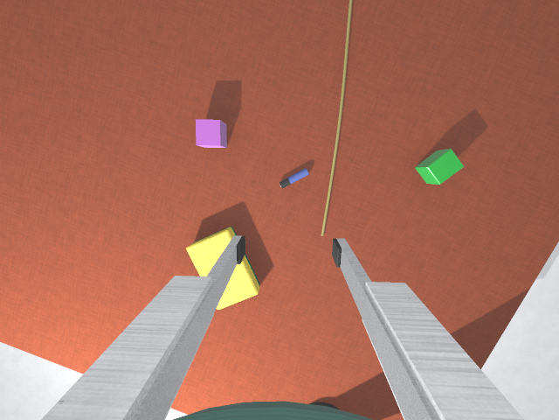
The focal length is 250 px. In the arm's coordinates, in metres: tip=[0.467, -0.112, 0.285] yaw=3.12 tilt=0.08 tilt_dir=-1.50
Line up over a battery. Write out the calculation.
Battery: at (293, 178)
Going straight down, the gripper lands at: (290, 202)
Gap right in the image ~ 0.004 m
Gap up in the image ~ 0.037 m
Image right, in the arm's axes = (cos(yaw), sin(yaw)) = (cos(3.12), sin(3.12)) = (-1.000, 0.022)
Image up, in the arm's axes = (-sin(yaw), cos(yaw)) = (-0.022, -1.000)
Move = gap right * image right + gap up * image up = 0.004 * (-1.000, 0.022) + 0.037 * (-0.022, -1.000) = (-0.005, -0.037) m
Target = tip + move = (0.467, -0.112) + (-0.005, -0.037) = (0.462, -0.149) m
Length of the move = sqrt((-0.005)**2 + (-0.037)**2) = 0.037 m
Already lined up (within 0.02 m)? 0.037 >= 0.02, so no
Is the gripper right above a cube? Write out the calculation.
Cube: at (210, 133)
Going straight down, the gripper lands at: (290, 202)
Gap right in the image ~ -0.108 m
Gap up in the image ~ 0.095 m
Image right, in the arm's axes = (cos(yaw), sin(yaw)) = (cos(3.12), sin(3.12)) = (-1.000, 0.022)
Image up, in the arm's axes = (-sin(yaw), cos(yaw)) = (-0.022, -1.000)
Move = gap right * image right + gap up * image up = -0.108 * (-1.000, 0.022) + 0.095 * (-0.022, -1.000) = (0.106, -0.097) m
Target = tip + move = (0.467, -0.112) + (0.106, -0.097) = (0.573, -0.209) m
Length of the move = sqrt(0.106**2 + (-0.097)**2) = 0.144 m
Lined up (within 0.02 m)? 0.144 >= 0.02, so no
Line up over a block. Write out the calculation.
Block: at (439, 166)
Going straight down, the gripper lands at: (290, 202)
Gap right in the image ~ 0.192 m
Gap up in the image ~ 0.055 m
Image right, in the arm's axes = (cos(yaw), sin(yaw)) = (cos(3.12), sin(3.12)) = (-1.000, 0.022)
Image up, in the arm's axes = (-sin(yaw), cos(yaw)) = (-0.022, -1.000)
Move = gap right * image right + gap up * image up = 0.192 * (-1.000, 0.022) + 0.055 * (-0.022, -1.000) = (-0.193, -0.051) m
Target = tip + move = (0.467, -0.112) + (-0.193, -0.051) = (0.274, -0.163) m
Length of the move = sqrt((-0.193)**2 + (-0.051)**2) = 0.200 m
Already lined up (within 0.02 m)? 0.200 >= 0.02, so no
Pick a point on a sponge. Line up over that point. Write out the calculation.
Sponge: at (242, 275)
Going straight down, the gripper lands at: (290, 202)
Gap right in the image ~ -0.069 m
Gap up in the image ~ -0.105 m
Image right, in the arm's axes = (cos(yaw), sin(yaw)) = (cos(3.12), sin(3.12)) = (-1.000, 0.022)
Image up, in the arm's axes = (-sin(yaw), cos(yaw)) = (-0.022, -1.000)
Move = gap right * image right + gap up * image up = -0.069 * (-1.000, 0.022) + (-0.105) * (-0.022, -1.000) = (0.071, 0.103) m
Target = tip + move = (0.467, -0.112) + (0.071, 0.103) = (0.538, -0.009) m
Length of the move = sqrt(0.071**2 + 0.103**2) = 0.125 m
Already lined up (within 0.02 m)? 0.125 >= 0.02, so no
